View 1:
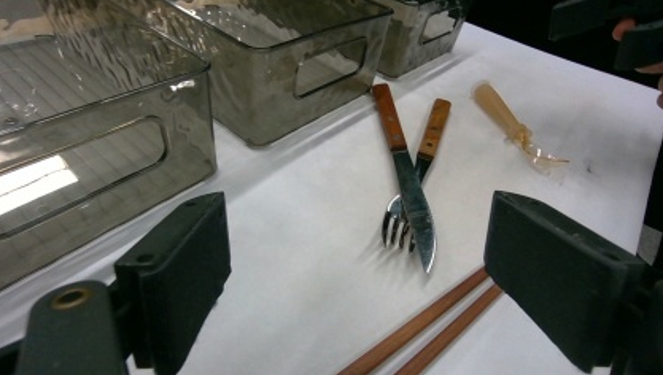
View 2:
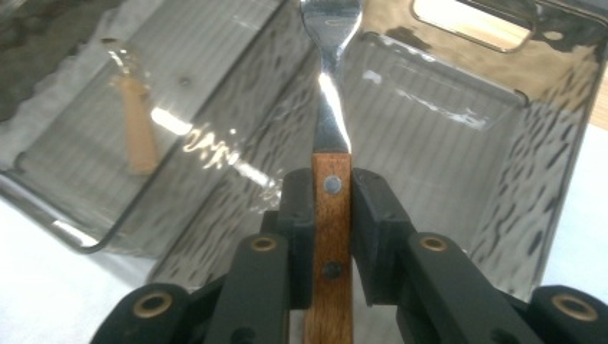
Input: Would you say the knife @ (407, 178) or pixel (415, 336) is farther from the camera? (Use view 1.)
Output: the knife @ (407, 178)
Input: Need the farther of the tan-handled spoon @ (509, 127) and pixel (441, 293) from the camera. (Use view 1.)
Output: the tan-handled spoon @ (509, 127)
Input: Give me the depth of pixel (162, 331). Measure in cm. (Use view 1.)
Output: 6.5 cm
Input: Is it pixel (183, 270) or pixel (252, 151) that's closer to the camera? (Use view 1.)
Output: pixel (183, 270)
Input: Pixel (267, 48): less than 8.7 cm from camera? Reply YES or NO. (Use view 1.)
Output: NO
